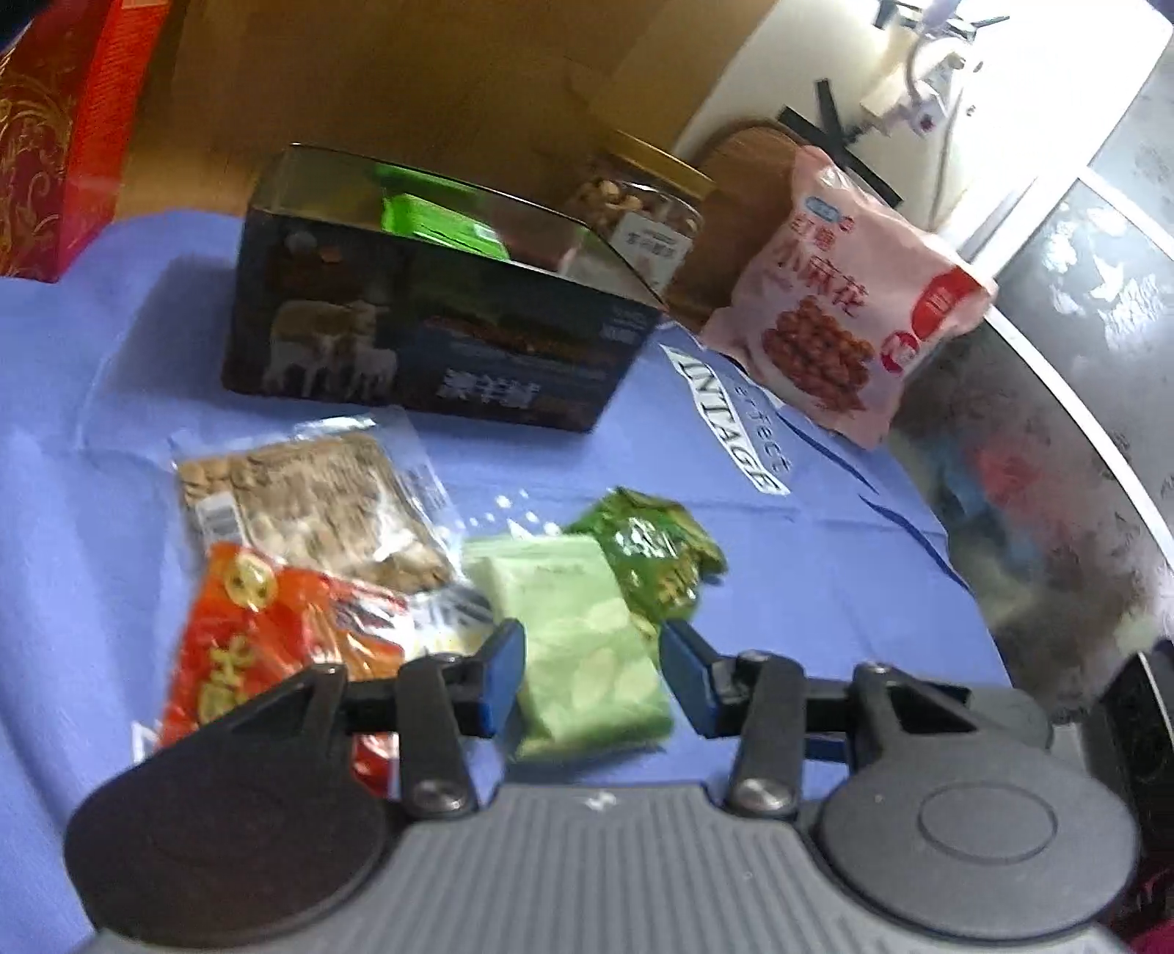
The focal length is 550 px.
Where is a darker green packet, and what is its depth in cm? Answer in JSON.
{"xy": [650, 551], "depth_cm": 24.6}
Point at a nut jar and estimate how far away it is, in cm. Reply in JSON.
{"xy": [639, 213], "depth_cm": 33.5}
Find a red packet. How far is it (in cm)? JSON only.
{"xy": [257, 639], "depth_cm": 12.8}
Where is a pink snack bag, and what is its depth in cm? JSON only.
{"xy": [844, 294], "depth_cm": 42.5}
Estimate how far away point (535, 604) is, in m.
0.175
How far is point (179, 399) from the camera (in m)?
0.169
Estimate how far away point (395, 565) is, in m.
0.179
